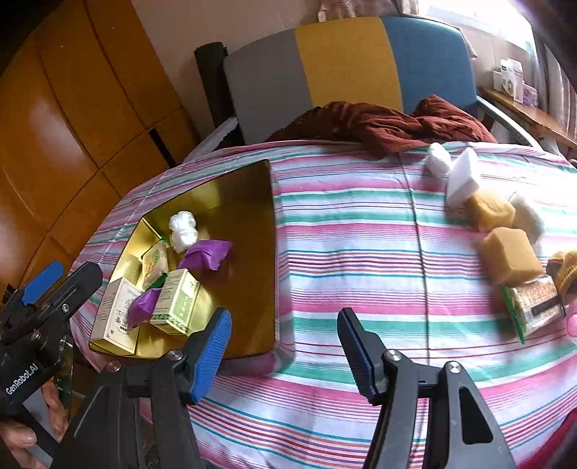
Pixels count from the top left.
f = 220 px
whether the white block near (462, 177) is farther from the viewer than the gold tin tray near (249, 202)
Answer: no
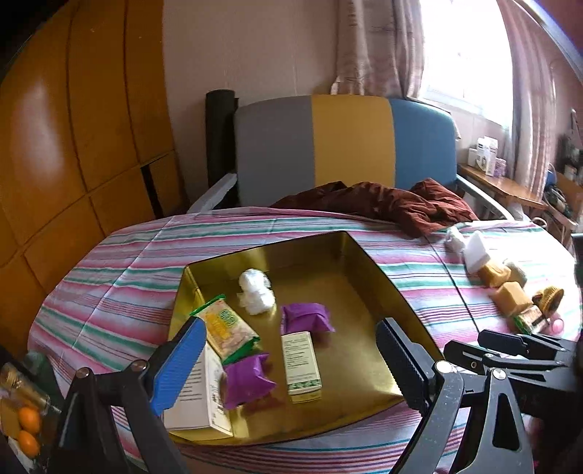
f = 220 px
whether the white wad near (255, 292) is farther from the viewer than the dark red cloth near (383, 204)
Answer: no
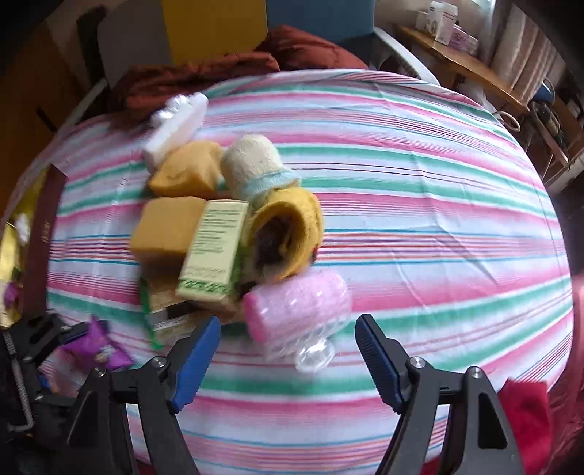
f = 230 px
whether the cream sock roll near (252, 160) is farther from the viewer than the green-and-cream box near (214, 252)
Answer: yes
